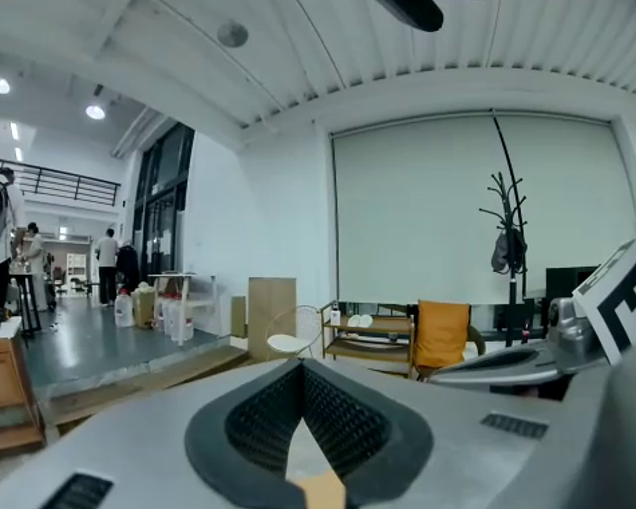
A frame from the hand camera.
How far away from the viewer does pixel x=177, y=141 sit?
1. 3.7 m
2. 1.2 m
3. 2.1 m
1
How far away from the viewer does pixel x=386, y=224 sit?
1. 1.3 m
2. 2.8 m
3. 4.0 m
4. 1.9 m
4
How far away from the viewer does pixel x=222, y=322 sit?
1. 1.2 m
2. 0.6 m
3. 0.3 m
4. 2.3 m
4
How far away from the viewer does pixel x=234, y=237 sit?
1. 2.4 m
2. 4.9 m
1
